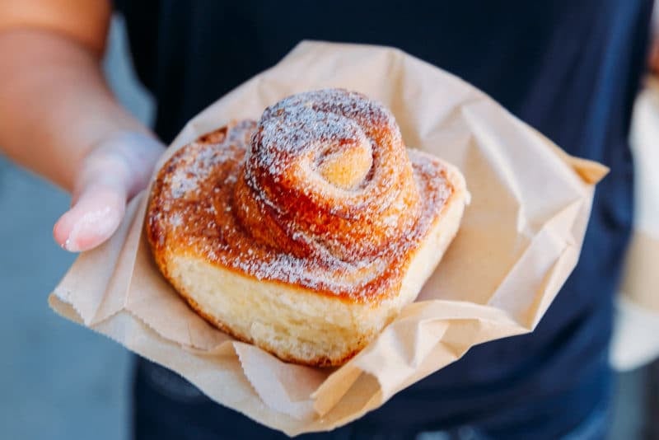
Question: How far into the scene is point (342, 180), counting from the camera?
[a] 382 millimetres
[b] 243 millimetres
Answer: a

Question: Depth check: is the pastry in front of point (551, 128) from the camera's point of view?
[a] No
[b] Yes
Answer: b

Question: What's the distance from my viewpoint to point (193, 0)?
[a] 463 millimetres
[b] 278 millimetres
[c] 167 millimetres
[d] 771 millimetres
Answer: a

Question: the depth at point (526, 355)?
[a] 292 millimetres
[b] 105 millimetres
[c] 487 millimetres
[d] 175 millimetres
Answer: c

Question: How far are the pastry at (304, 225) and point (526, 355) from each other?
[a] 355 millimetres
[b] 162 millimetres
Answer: b

